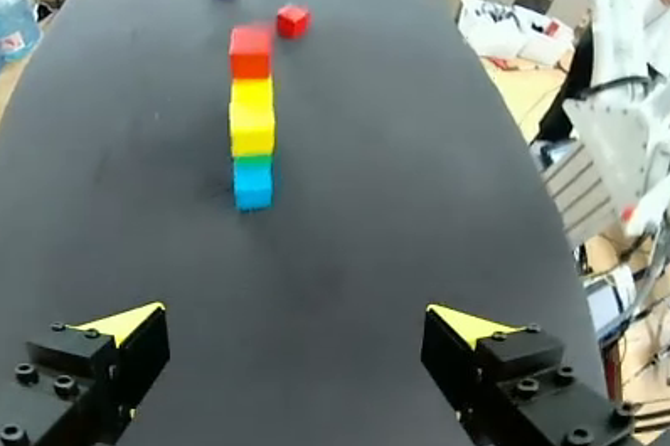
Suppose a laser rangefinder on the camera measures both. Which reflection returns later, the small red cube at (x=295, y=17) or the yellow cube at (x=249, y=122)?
the small red cube
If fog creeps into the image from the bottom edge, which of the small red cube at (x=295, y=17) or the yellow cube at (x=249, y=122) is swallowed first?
the yellow cube
